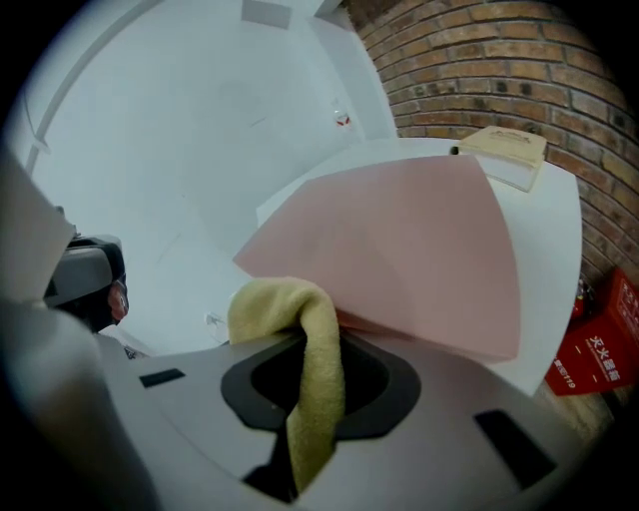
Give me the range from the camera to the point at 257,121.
51.0 centimetres

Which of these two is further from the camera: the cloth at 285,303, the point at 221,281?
The point at 221,281

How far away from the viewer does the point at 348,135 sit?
56.9 centimetres

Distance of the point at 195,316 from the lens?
85.5 centimetres

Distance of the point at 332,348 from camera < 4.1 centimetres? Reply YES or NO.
NO

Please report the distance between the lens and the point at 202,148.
47.4 centimetres

